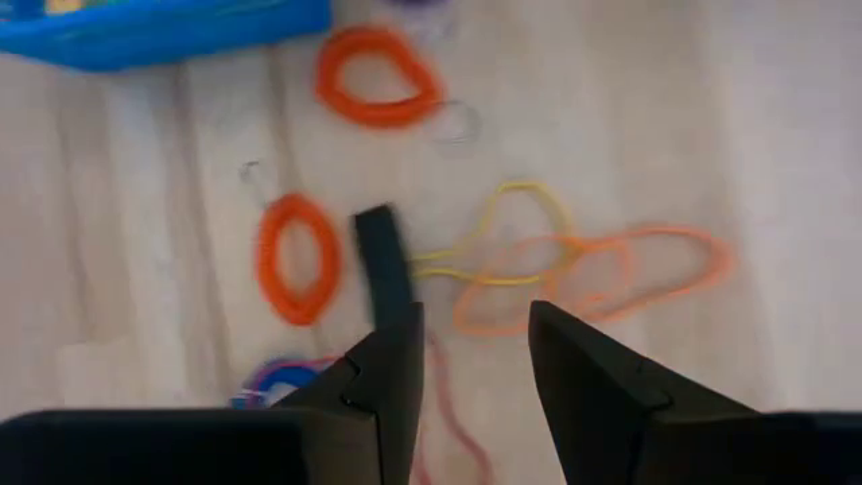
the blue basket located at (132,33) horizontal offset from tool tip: 5.2 in to the left
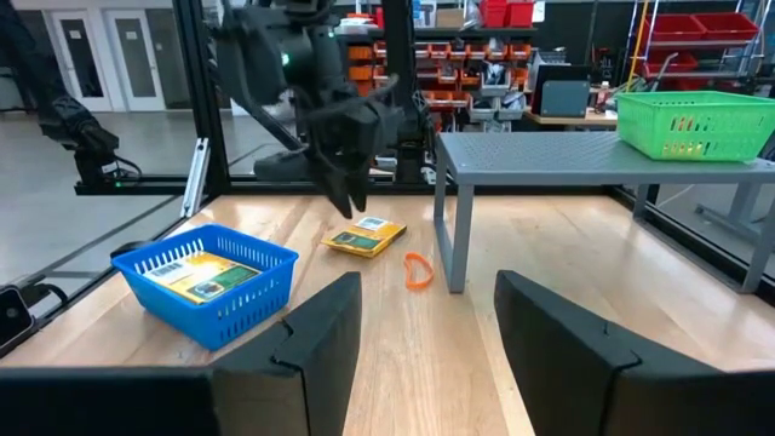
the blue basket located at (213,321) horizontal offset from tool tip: 6.2 in to the left
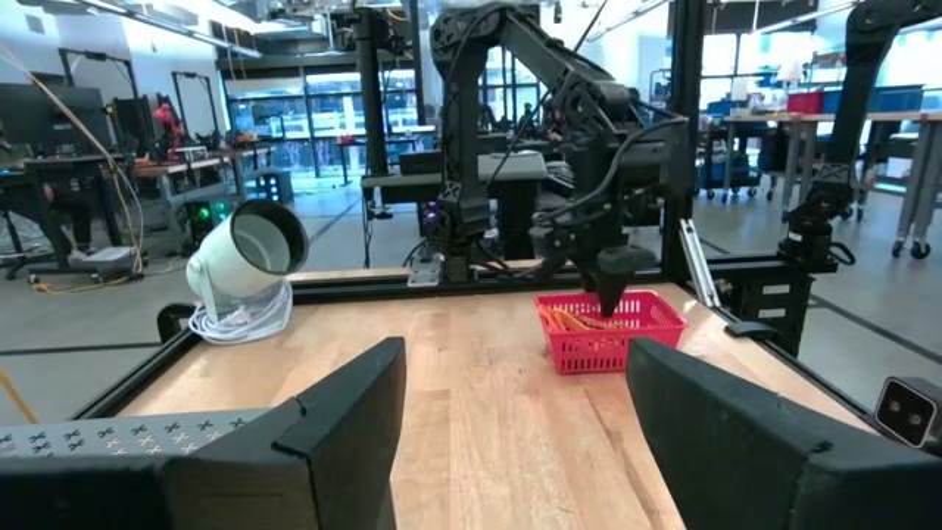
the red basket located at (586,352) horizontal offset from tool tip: 4.4 in to the right
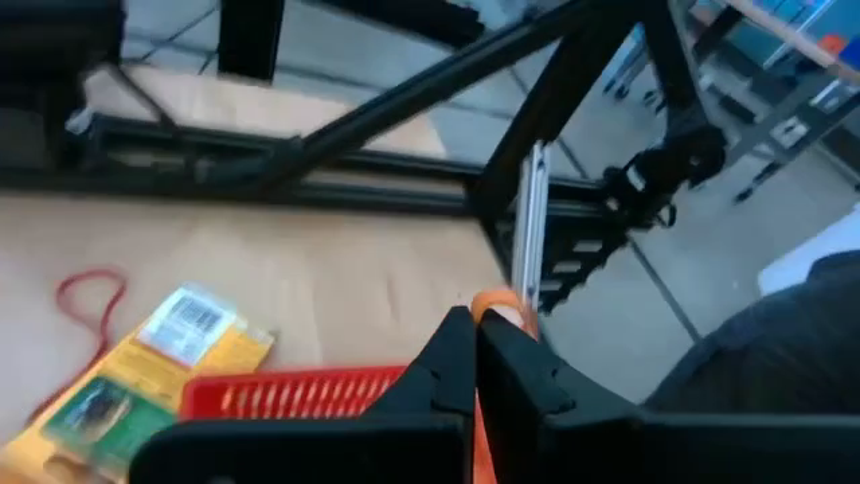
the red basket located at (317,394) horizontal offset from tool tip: 2.8 in to the left
